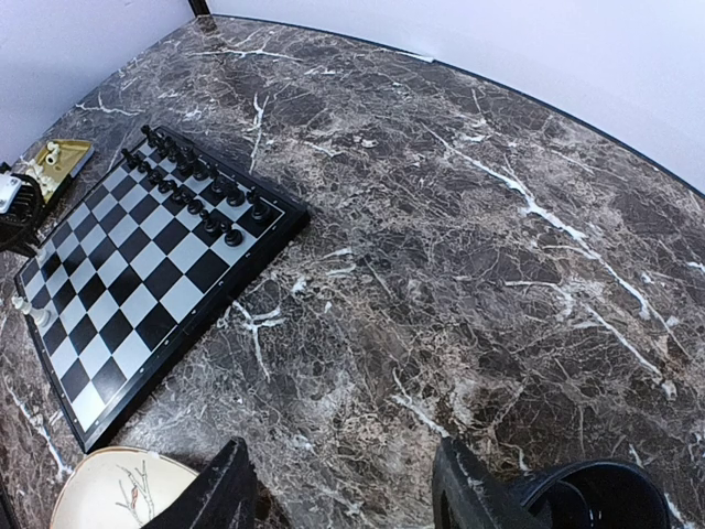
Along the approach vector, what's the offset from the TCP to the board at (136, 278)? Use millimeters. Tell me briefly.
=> About 212 millimeters along the axis.
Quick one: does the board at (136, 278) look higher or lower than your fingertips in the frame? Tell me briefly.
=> The board at (136, 278) is higher in the frame.
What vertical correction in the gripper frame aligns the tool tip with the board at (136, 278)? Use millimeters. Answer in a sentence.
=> The gripper should go 57 millimeters down.
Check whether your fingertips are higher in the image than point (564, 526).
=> Yes.
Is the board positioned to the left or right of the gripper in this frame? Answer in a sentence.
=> For the board, it's left.
